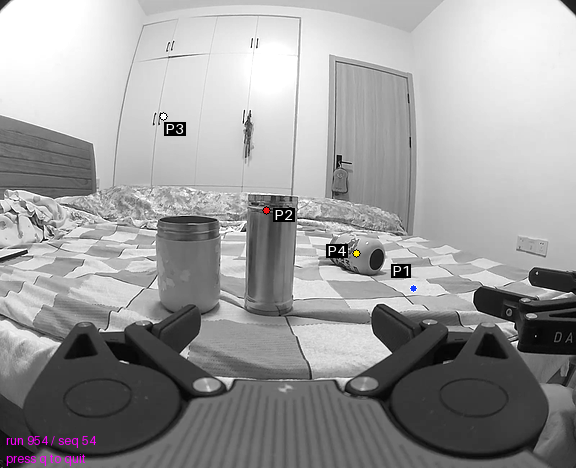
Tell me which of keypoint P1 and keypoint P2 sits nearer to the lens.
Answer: keypoint P2
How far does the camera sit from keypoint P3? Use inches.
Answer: 83.3 inches
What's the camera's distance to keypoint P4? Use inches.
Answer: 21.2 inches
